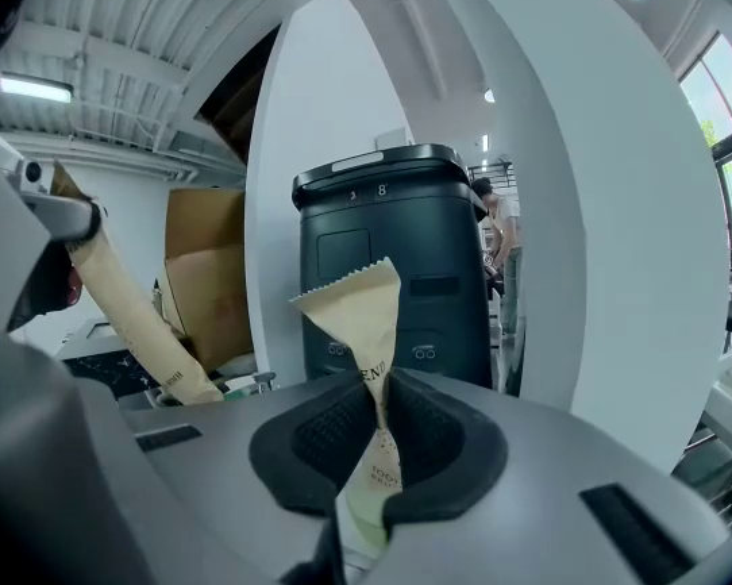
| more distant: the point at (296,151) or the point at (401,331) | the point at (296,151) |
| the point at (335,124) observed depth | 98.6 cm |
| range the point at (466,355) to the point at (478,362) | 4.9 cm |
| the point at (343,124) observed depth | 105.3 cm |
